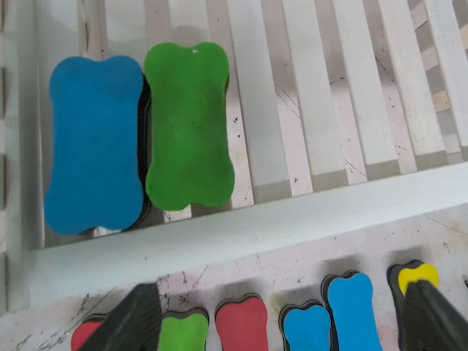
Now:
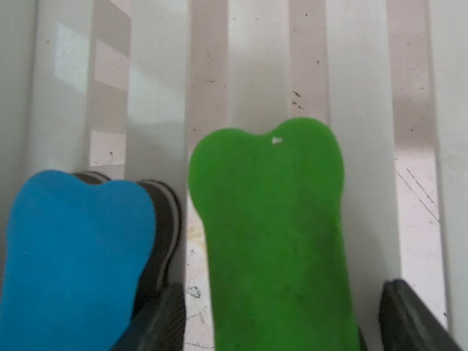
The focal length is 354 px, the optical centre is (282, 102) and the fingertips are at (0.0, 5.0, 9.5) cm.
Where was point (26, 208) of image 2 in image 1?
[59, 79]
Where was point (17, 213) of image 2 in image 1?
[55, 82]
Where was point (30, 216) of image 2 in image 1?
[62, 82]
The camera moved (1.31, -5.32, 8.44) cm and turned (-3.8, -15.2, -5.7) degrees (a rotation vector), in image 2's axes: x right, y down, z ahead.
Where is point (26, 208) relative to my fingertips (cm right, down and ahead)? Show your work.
In image 1: (59, 79)
Lens distortion: small
Without the rotation = (59, 79) rotated by (3.8, 15.2, 5.7) degrees = (176, 44)
Disparity in y = 44 - 208 = -164 px
Pixels from centre = 44 - 102 = -58 px
Depth = (focal length * move down - pixels from centre * move ahead) / disparity = (354 * (-5.32) - (-58) * 8.44) / (-164) = (-1883.28 - (-489.52)) / (-164) = -1393.76 / (-164) = 8.5 cm
Right of the camera = (x - centre x) * depth / focal length = (26 - 282) * 8.5 / 354 = -6.1 cm
Down from the camera = (y - centre y) * depth / focal length = (208 - 102) * 8.5 / 354 = 2.5 cm
Offset = (right, down, depth) - fingertips = (-6.1, 2.5, 8.5) - (0.0, 5.0, 9.5) = (-6.1, -2.5, -1.0) cm
Would the fingertips close on that exact spot? no
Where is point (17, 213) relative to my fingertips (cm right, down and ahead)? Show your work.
In image 1: (55, 82)
Lens distortion: small
Without the rotation = (55, 82) rotated by (3.8, 15.2, 5.7) degrees = (173, 46)
Disparity in y = 46 - 213 = -167 px
Pixels from centre = 46 - 102 = -56 px
Depth = (focal length * move down - pixels from centre * move ahead) / disparity = (354 * (-5.32) - (-56) * 8.44) / (-167) = (-1883.28 - (-472.64)) / (-167) = -1410.64 / (-167) = 8.4 cm
Right of the camera = (x - centre x) * depth / focal length = (17 - 282) * 8.4 / 354 = -6.3 cm
Down from the camera = (y - centre y) * depth / focal length = (213 - 102) * 8.4 / 354 = 2.6 cm
Offset = (right, down, depth) - fingertips = (-6.3, 2.6, 8.4) - (0.0, 5.0, 9.5) = (-6.3, -2.4, -1.1) cm
Would the fingertips close on that exact spot? no
